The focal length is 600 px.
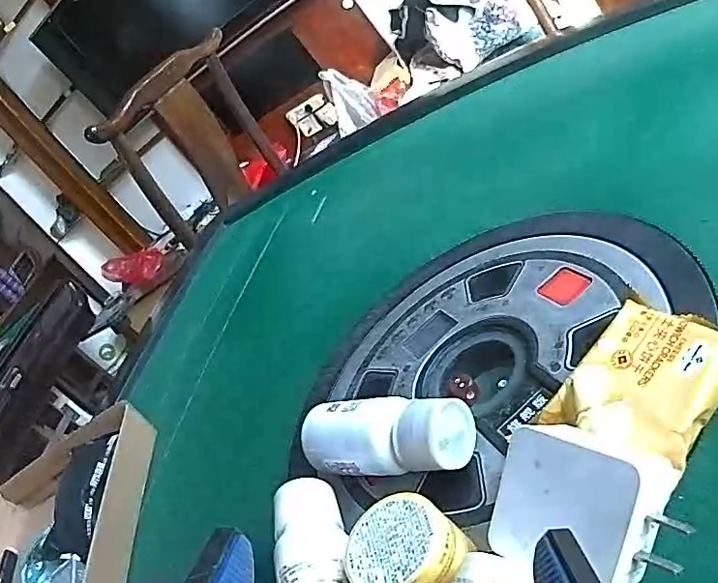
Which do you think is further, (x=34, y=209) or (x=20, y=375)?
(x=34, y=209)

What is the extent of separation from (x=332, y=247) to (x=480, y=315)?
0.22 meters

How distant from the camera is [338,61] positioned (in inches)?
89.07

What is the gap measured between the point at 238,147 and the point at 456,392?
8.243 feet

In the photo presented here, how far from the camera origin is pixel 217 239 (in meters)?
0.76

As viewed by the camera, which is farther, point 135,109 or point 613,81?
point 135,109

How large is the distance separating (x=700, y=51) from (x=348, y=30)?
1.99 meters

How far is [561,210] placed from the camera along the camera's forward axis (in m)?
0.34

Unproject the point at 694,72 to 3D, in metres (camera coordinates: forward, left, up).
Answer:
(0.365, -0.237, 0.169)

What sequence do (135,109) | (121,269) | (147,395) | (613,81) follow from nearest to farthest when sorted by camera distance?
1. (613,81)
2. (147,395)
3. (135,109)
4. (121,269)

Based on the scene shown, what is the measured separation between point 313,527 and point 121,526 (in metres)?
0.20

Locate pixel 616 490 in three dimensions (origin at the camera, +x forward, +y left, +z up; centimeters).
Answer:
(15.0, -7.3, -5.5)

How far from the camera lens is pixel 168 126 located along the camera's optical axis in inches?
43.32

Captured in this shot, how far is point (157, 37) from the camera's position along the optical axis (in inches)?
86.17

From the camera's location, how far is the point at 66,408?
6.402 ft

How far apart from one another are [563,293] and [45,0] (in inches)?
110.39

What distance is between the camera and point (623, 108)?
0.38 m

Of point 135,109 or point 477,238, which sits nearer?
point 477,238

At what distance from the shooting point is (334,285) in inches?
17.72

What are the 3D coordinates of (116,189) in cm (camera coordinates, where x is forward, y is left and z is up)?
(288.8, 124.6, 55.5)

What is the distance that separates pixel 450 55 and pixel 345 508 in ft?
5.71

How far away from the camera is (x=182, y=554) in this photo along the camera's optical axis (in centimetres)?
32.1

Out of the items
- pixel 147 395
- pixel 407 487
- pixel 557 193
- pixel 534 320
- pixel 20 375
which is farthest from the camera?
pixel 20 375
